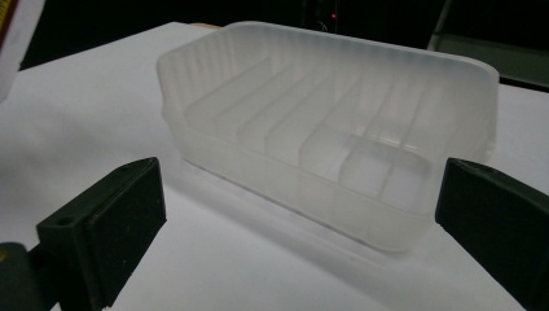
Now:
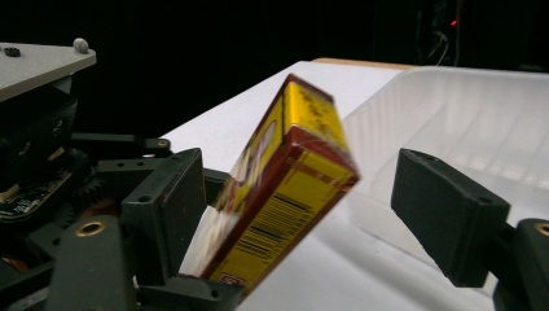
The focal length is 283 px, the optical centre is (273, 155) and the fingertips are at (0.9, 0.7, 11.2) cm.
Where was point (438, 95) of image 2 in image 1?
[264, 48]
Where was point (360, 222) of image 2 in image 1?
[187, 155]
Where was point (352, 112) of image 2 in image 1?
[175, 49]
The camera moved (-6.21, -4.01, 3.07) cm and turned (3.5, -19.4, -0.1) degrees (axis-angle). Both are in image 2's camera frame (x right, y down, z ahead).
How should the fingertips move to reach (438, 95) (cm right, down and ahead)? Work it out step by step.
In image 1: (264, 48)
Lens distortion: small
With the camera's turn undone = (264, 48) rotated by (-3.5, 19.4, 0.1) degrees = (362, 63)
Disparity in x = 362 − 438 = -76 px
Pixels from centre = 362 − 273 = 89 px
Depth = (focal length × move right − pixels from centre × move ahead) / disparity = (283 × (-6.21) − 89 × 3.07) / (-76) = (-1757.43 − 273.23) / (-76) = -2030.66 / (-76) = 26.7 cm
Right of the camera = (x − centre x) × depth / focal length = (438 − 273) × 26.7 / 283 = 15.6 cm
Down from the camera = (y − centre y) × depth / focal length = (95 − 155) × 26.7 / 283 = -5.7 cm
Offset = (right, down, depth) − fingertips = (15.6, -5.7, 26.7) − (0.9, 0.7, 11.2) = (14.7, -6.4, 15.5) cm
Is that point where the fingertips would close? no
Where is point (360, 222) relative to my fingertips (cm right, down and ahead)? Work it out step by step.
In image 1: (187, 155)
Lens distortion: small
With the camera's turn undone = (187, 155) rotated by (-3.5, 19.4, 0.1) degrees = (285, 172)
Disparity in x = 285 − 360 = -75 px
Pixels from centre = 285 − 273 = 12 px
Depth = (focal length × move right − pixels from centre × move ahead) / disparity = (283 × (-6.21) − 12 × 3.07) / (-75) = (-1757.43 − 36.84) / (-75) = -1794.27 / (-75) = 23.9 cm
Right of the camera = (x − centre x) × depth / focal length = (360 − 273) × 23.9 / 283 = 7.3 cm
Down from the camera = (y − centre y) × depth / focal length = (222 − 155) × 23.9 / 283 = 5.7 cm
Offset = (right, down, depth) − fingertips = (7.3, 5.7, 23.9) − (0.9, 0.7, 11.2) = (6.4, 5.0, 12.7) cm
Is that point where the fingertips would close? no
